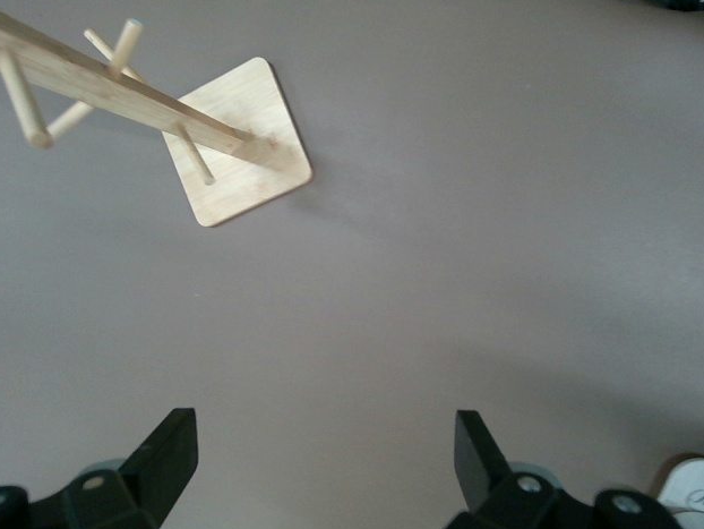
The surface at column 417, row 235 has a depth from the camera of 513 mm.
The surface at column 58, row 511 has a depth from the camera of 101 mm.
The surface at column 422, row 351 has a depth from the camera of 520 mm.
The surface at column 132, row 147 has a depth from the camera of 578 mm.
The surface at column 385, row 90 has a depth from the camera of 508 mm.
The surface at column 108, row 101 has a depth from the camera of 331 mm.
